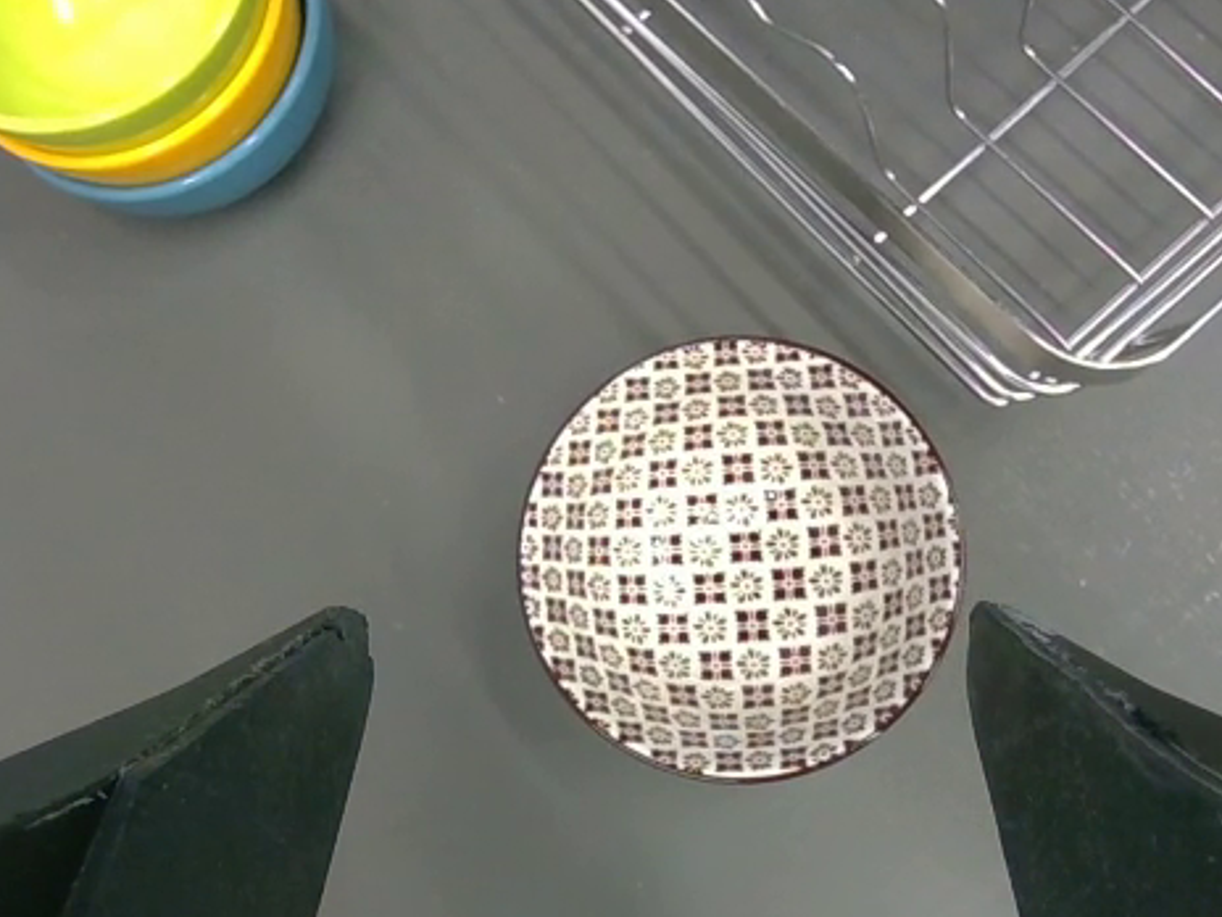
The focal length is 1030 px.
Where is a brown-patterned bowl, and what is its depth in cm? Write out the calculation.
Position in the image: (743, 552)
Endpoints: (686, 345), (792, 772)
Size in pixels = sqrt((792 - 686)^2 + (772 - 345)^2) = 440 px
Real size ≈ 11.5 cm
Distance = focal length * real size / size in pixels = 1030 * 11.5 / 440 = 26.9 cm
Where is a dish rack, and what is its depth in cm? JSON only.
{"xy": [1054, 101], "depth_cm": 33.9}
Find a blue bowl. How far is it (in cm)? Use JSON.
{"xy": [277, 140], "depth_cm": 32.9}
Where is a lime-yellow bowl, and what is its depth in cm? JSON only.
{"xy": [67, 3], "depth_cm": 31.9}
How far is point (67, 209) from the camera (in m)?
0.37
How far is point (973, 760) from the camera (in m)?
0.31
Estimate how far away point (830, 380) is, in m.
0.27
